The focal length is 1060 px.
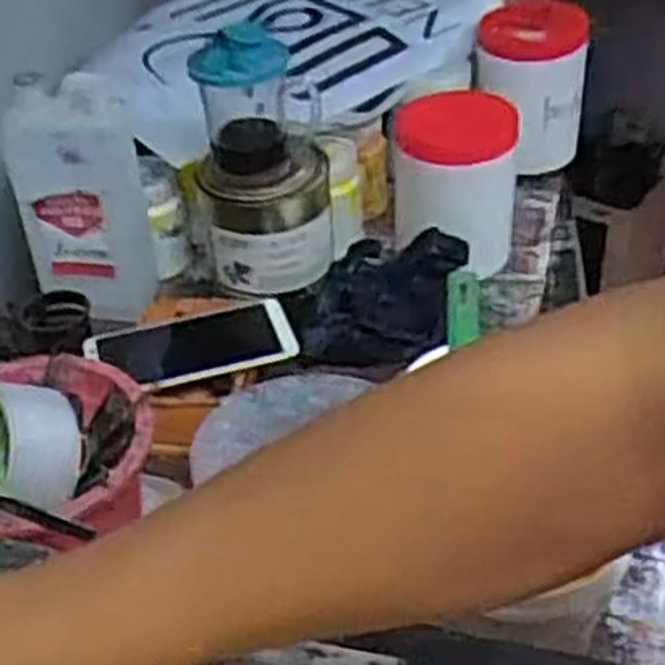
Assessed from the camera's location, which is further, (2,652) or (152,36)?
(152,36)

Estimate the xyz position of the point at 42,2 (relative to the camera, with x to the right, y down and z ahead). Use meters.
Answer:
(-0.338, -0.384, 1.236)

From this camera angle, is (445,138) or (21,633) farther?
(445,138)

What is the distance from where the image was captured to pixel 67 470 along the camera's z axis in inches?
24.90

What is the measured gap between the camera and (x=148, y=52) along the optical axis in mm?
1066

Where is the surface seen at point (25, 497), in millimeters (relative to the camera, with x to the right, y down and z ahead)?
(-186, 99, 626)

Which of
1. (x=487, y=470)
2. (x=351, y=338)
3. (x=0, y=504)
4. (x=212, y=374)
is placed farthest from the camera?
(x=351, y=338)

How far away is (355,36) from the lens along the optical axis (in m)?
1.056

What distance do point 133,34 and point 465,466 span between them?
0.898 m

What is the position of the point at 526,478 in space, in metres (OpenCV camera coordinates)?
(0.053, 0.040, 0.299)

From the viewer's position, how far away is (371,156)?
1012 mm

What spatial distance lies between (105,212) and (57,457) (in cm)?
32.1

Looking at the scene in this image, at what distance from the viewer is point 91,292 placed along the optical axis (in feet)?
3.103

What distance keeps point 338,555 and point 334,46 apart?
2.631 ft

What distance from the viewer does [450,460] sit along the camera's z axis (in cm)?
30.1

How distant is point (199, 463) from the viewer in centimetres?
73.7

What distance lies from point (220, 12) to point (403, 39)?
203mm

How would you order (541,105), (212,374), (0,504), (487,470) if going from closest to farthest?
(487,470), (0,504), (212,374), (541,105)

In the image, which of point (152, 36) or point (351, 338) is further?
point (152, 36)

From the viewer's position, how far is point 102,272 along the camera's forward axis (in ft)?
3.051

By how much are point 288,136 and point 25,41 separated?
0.545 metres

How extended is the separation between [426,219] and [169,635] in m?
0.879

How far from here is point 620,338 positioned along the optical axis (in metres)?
0.295
